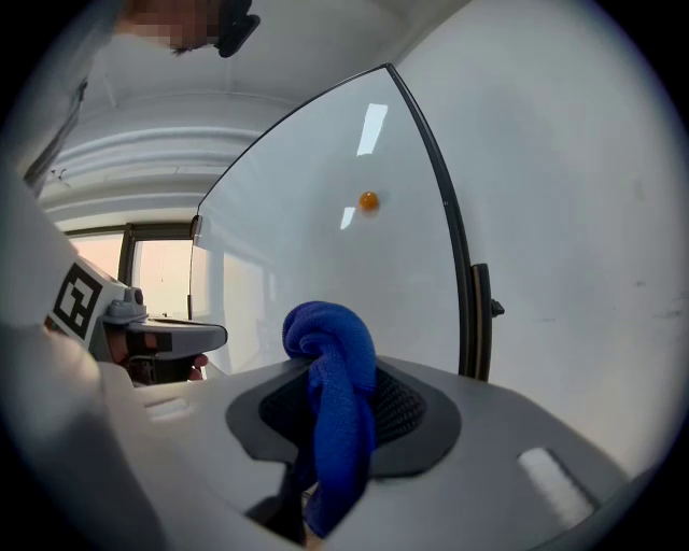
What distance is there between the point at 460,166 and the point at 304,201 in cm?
61.8

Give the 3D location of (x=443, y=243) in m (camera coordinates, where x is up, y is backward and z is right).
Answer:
(0.043, -0.205, 0.139)

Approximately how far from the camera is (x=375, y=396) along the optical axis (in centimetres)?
8.0

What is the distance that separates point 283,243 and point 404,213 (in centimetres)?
26.6

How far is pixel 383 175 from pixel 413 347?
0.28 m

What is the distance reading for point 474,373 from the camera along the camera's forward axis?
6.31 inches

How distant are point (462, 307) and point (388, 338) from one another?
116 mm

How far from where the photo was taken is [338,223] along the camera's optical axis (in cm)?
29.4

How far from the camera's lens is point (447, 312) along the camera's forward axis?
19.8cm

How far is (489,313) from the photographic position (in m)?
0.16

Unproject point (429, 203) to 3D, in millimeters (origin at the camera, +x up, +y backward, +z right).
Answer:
(105, -215, 128)

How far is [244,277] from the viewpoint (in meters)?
0.44

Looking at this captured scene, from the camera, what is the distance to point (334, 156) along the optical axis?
1.017 feet

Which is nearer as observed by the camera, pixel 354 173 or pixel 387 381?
pixel 387 381

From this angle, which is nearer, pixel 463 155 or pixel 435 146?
pixel 435 146

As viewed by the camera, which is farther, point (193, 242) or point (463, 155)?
point (193, 242)

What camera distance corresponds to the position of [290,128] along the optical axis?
16.11 inches

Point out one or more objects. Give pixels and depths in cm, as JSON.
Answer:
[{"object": "cloth", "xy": [329, 334], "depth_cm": 9.1}]
